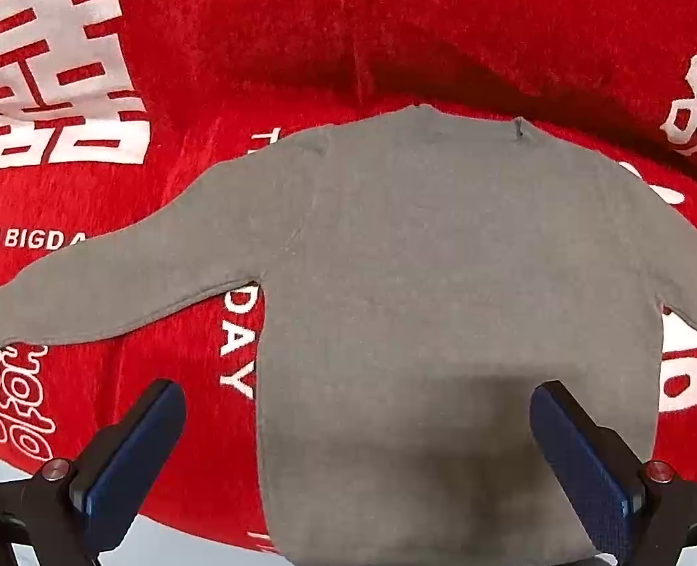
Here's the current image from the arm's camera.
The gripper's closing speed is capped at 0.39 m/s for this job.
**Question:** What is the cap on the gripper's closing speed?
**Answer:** 0.39 m/s

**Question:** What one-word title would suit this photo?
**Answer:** Sweater

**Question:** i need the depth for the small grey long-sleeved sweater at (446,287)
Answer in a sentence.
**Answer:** The picture puts the small grey long-sleeved sweater at (446,287) at a depth of 0.379 metres.

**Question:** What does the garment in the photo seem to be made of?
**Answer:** It seems to be made of a soft knitted fabric.

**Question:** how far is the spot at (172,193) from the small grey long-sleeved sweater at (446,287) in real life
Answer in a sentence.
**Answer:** The 3D distance between the small grey long-sleeved sweater at (446,287) and the spot at (172,193) comes to 0.332 metres.

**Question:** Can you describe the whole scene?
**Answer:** A grey long-sleeved sweater is laid out on a red, plush-looking fabric printed with white characters and lettering. Two dark gripper fingers with blue inner pads reach in from the lower left and lower right. A pale surface shows at the bottom edge beyond the red fabric.

